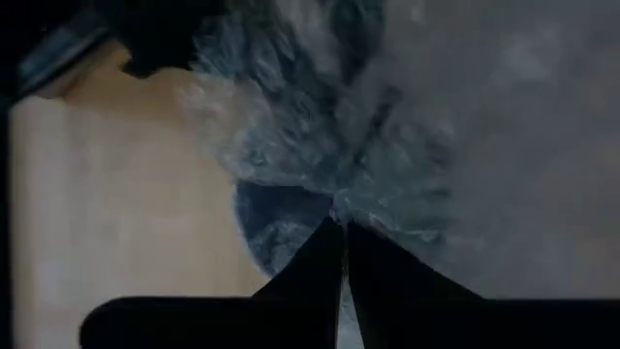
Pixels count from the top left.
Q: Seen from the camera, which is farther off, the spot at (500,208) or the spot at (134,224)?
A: the spot at (134,224)
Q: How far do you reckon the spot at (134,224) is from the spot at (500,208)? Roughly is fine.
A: 12 inches
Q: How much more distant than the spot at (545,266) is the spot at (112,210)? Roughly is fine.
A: 6 inches
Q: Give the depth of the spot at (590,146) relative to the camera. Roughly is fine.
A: 6 inches
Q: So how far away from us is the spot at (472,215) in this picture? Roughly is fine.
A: 7 inches
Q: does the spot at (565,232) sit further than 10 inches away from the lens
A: no
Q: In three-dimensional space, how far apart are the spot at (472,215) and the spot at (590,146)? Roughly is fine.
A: 3 inches
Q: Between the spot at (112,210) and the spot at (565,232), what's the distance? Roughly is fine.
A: 15 inches
